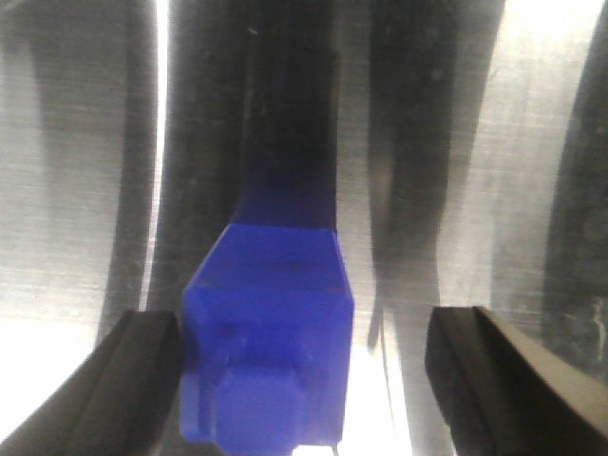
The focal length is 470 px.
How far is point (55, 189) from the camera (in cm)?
18.6
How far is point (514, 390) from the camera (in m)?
0.080
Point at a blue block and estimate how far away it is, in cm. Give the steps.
Pixel: (269, 299)
Edge pixels: (185, 335), (349, 346)
Span in the image = sqrt((349 - 185)^2 + (346 - 335)^2) = 164 px
Actual span: about 3.9 cm
Distance = focal length * actual span / span in the image = 470 * 3.9 / 164 = 11.2 cm
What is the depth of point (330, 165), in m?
0.184
